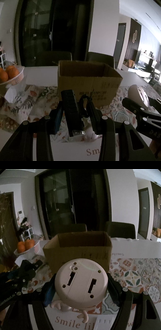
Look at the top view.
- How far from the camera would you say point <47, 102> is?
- The depth is 302 millimetres.
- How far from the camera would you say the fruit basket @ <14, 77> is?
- The depth is 297 millimetres.
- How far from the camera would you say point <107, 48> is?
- The depth is 1445 millimetres.
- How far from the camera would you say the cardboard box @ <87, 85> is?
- The depth is 232 millimetres.
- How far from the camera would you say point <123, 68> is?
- The depth is 2494 millimetres.
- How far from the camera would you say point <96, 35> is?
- The depth is 1268 millimetres.
